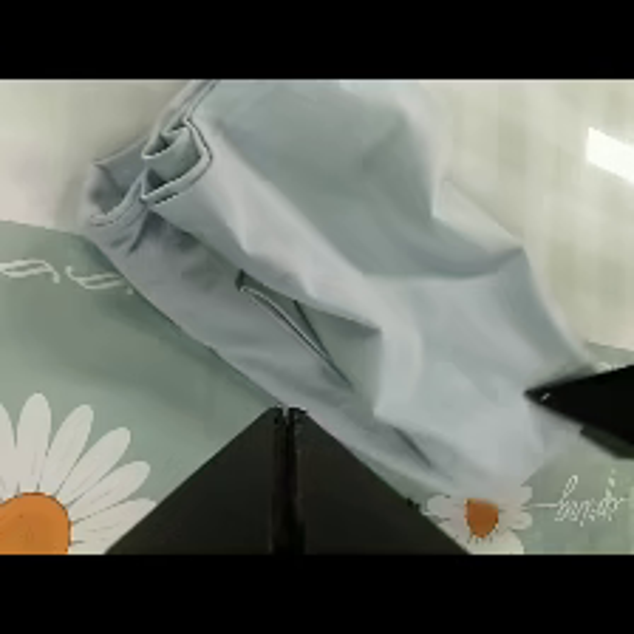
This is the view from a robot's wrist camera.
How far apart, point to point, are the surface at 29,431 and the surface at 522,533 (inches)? Approximately 14.7 inches.
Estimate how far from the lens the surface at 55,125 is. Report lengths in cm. Approximately 30.0 centimetres.
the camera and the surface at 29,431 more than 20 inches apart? No.
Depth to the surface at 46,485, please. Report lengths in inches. Approximately 11.5 inches.
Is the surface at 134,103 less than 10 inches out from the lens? No.
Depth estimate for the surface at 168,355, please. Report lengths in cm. Approximately 33.1 centimetres.
